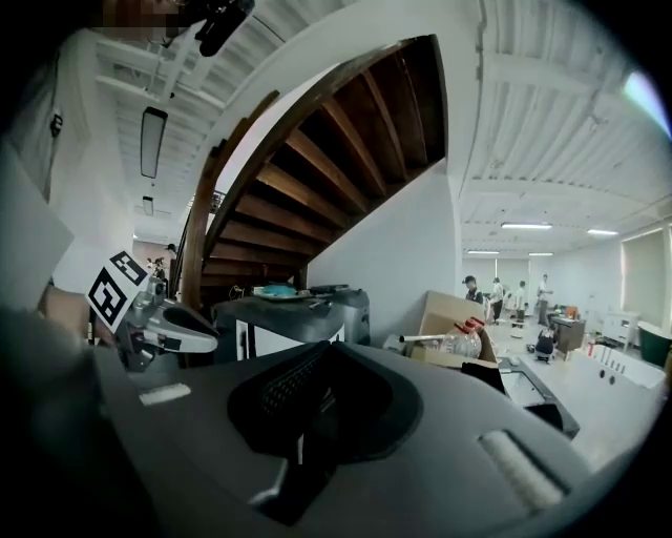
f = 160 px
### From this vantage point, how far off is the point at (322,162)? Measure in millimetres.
about 987 mm

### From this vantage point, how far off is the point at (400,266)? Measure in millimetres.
about 1537 mm

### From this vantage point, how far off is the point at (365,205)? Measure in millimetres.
about 1658 mm

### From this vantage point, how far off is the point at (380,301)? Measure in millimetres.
about 1601 mm

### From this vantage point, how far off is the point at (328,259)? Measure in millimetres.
about 1962 mm

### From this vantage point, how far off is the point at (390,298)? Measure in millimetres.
about 1560 mm

